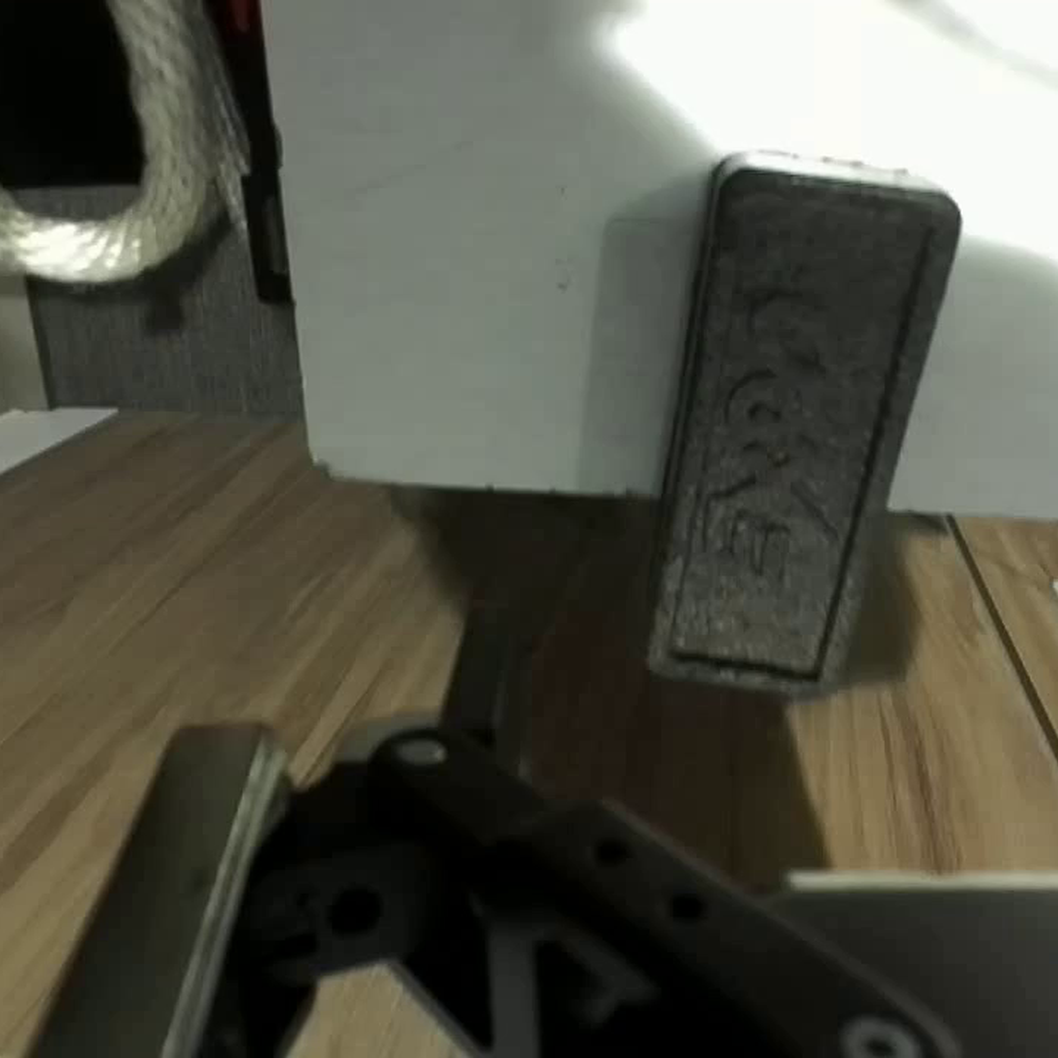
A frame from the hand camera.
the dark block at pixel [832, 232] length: 0.130 meters
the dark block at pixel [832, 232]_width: 0.053 meters
